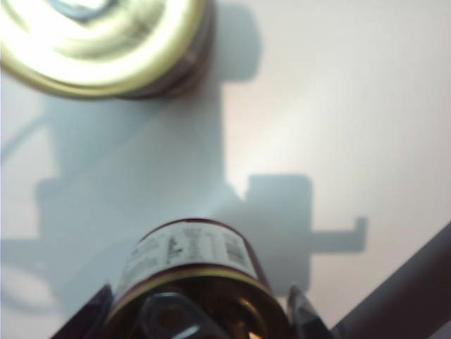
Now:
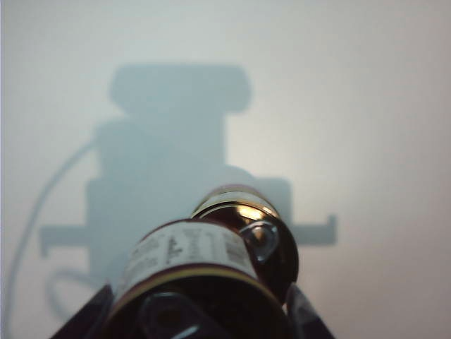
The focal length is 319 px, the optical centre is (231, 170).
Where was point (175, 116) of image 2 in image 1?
out of view
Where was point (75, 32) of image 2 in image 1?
out of view
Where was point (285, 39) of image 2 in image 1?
out of view
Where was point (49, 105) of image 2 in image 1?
out of view
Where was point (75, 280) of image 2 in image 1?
out of view
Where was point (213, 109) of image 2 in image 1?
out of view
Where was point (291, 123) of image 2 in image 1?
out of view
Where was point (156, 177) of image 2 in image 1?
out of view
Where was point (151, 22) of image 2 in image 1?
out of view
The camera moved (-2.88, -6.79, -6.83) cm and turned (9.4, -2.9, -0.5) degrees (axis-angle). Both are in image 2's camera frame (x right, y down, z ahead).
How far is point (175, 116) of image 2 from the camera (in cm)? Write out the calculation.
Same point in image 1: out of view, so can't triangulate
Depth: about 20.2 cm
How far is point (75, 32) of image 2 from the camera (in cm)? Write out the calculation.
Same point in image 1: out of view, so can't triangulate
Depth: about 19.9 cm
